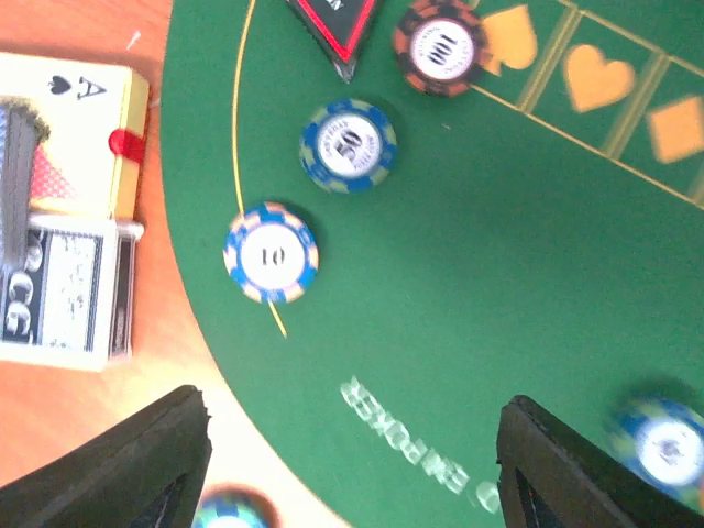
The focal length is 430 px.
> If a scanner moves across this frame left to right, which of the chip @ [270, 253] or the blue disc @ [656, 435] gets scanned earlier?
the chip
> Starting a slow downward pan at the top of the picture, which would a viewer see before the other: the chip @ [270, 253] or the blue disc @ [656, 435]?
the chip
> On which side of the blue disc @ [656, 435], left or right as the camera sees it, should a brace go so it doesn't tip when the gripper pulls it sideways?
left
